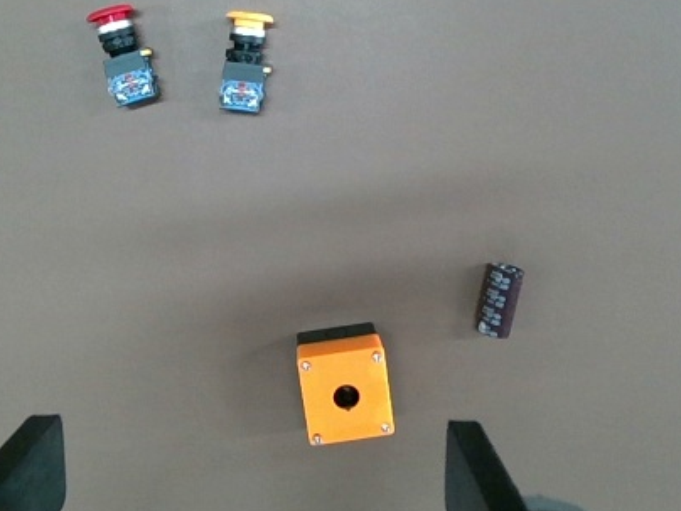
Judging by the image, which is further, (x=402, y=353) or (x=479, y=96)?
(x=402, y=353)

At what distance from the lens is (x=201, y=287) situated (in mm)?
584

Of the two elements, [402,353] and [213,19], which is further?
[402,353]

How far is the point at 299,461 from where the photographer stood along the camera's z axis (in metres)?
0.632

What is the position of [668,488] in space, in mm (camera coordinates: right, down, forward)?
(317, 224, 668)

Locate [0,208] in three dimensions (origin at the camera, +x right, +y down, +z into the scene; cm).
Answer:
(-29.8, -4.1, 55.3)

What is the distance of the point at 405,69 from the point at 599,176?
0.650ft

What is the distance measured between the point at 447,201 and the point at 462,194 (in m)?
0.015

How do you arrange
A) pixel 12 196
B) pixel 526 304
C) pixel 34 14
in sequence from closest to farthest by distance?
1. pixel 34 14
2. pixel 12 196
3. pixel 526 304

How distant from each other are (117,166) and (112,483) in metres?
0.301

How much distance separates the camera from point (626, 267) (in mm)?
610

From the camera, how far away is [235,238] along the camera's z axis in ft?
1.890

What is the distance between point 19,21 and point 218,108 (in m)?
0.182

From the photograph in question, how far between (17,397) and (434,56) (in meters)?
0.485

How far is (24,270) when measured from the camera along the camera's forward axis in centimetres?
56.8

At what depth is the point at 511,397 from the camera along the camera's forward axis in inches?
24.91

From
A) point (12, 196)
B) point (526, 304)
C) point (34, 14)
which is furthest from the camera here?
point (526, 304)

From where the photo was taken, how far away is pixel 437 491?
0.650 meters

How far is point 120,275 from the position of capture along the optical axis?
1.890 feet

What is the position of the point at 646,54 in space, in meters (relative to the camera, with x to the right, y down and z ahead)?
(0.265, -0.174, 0.564)

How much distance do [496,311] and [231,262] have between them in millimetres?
236

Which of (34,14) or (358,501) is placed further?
(358,501)

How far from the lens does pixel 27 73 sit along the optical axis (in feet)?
1.732
